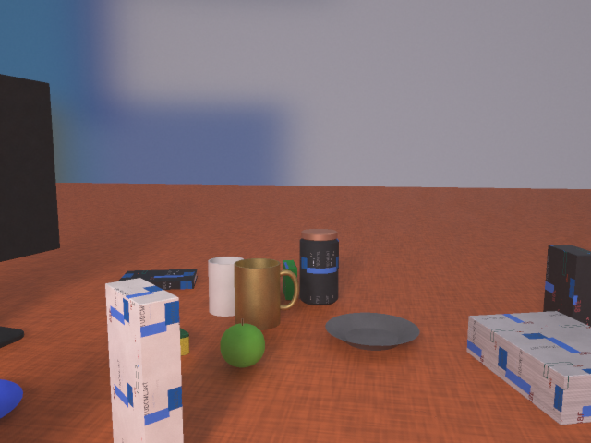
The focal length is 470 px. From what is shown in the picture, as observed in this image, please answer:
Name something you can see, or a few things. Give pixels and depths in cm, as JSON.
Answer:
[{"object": "box", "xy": [538, 359], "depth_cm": 58.9}, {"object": "book", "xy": [165, 278], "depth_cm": 114.0}, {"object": "jar", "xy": [319, 267], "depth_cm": 97.8}]

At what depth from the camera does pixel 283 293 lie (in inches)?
42.54

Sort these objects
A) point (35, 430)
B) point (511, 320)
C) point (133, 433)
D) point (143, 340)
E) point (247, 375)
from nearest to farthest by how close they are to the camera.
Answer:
point (143, 340), point (133, 433), point (35, 430), point (247, 375), point (511, 320)

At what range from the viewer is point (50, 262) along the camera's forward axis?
1.395m

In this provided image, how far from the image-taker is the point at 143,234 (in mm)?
1895

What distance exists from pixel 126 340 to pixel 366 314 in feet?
1.712

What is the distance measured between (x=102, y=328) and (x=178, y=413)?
1.541 feet

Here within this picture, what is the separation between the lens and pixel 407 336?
0.794 m

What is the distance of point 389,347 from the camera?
758mm

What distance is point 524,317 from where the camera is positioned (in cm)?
74.6

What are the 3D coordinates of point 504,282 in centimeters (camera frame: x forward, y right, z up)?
(118.1, 52.1, -15.3)

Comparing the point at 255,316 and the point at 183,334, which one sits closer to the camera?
the point at 183,334

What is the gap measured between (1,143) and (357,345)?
713 mm

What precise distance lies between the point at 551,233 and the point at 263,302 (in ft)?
5.124

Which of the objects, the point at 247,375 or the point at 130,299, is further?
the point at 247,375

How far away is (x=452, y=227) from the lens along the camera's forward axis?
6.946ft

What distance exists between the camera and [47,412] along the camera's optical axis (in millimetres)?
578

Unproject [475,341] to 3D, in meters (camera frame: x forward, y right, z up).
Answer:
(0.734, 0.278, -0.187)
